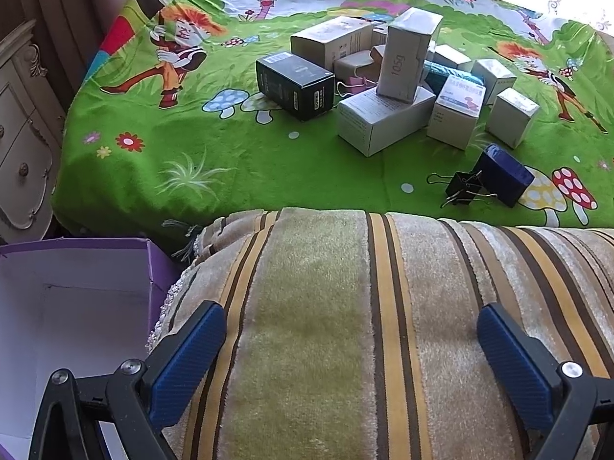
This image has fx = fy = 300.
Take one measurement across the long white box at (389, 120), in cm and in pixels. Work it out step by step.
True size ≈ 5.2 cm
Opposite edges: (372, 88), (399, 140)
Apparent size = sqrt((399 - 372)^2 + (140 - 88)^2) = 59 px
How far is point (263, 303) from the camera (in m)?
0.116
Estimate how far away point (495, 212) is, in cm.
23.0
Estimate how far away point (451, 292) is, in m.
0.120
